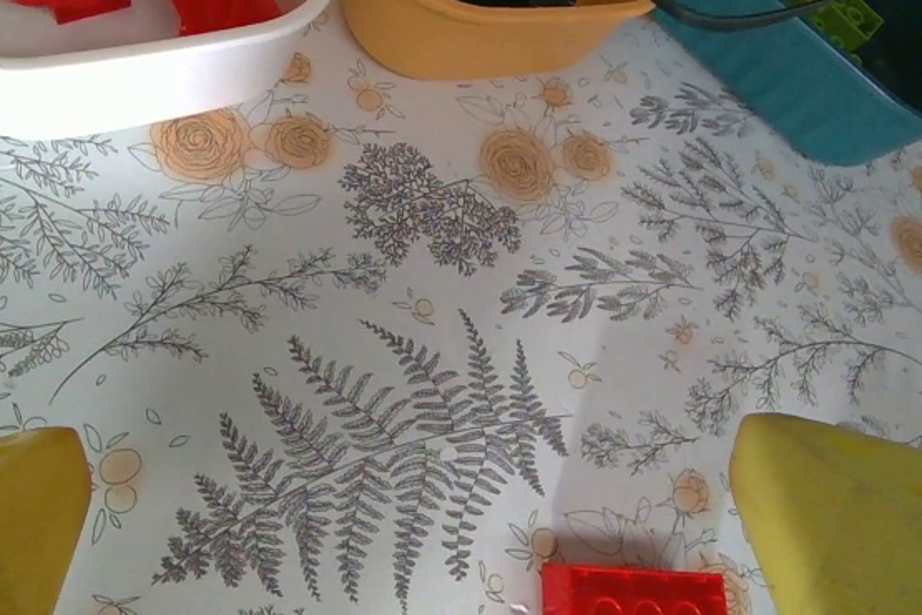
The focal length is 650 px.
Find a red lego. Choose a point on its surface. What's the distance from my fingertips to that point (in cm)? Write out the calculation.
Where the fingertips would meet: at (408, 454), depth ≈ 9.4 cm
Red lego: at (632, 590), depth ≈ 22.4 cm
Forward = object depth - fingertip depth = 22.4 - 9.4 = 13.0 cm
Right of the fingertips ≈ 8.1 cm
Down from the fingertips ≈ 9.6 cm
Straight-line distance = sqrt(forward^2 + right^2 + down^2) = sqrt(13.0^2 + 8.1^2 + 9.6^2) = 18.1 cm
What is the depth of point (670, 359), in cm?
29.4
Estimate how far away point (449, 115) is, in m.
0.32
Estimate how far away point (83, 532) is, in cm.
20.2
